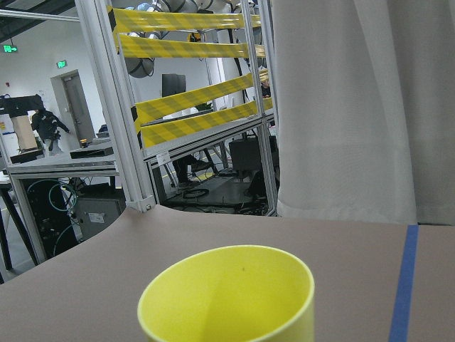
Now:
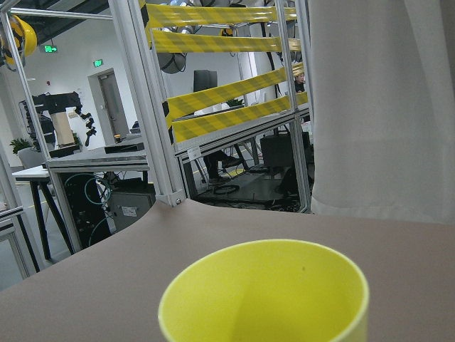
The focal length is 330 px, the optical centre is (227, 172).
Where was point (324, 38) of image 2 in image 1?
[287, 48]
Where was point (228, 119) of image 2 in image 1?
[197, 124]
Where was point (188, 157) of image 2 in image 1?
[156, 162]
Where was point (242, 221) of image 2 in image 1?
[210, 226]
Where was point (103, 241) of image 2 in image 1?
[71, 250]
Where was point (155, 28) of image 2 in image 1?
[122, 33]
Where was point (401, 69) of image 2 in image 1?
[357, 79]
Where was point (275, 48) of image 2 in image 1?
[242, 54]
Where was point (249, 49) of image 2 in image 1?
[217, 55]
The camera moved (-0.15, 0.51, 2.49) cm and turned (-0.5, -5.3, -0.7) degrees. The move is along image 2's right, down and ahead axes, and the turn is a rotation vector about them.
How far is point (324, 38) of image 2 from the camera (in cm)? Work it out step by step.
Same point in image 1: (287, 48)
Lens distortion: small
Corrected for the turn = (287, 48) rotated by (0.5, 5.3, 0.7) degrees = (321, 43)
Disparity in y = 43 − 38 = 5 px, too small to triangulate
Estimated depth ≈ 87.9 cm
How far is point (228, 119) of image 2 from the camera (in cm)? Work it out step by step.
Same point in image 1: (197, 124)
Lens distortion: small
Corrected for the turn = (197, 124) rotated by (0.5, 5.3, 0.7) degrees = (228, 121)
Disparity in y = 121 − 119 = 2 px, too small to triangulate
Estimated depth ≈ 172.9 cm
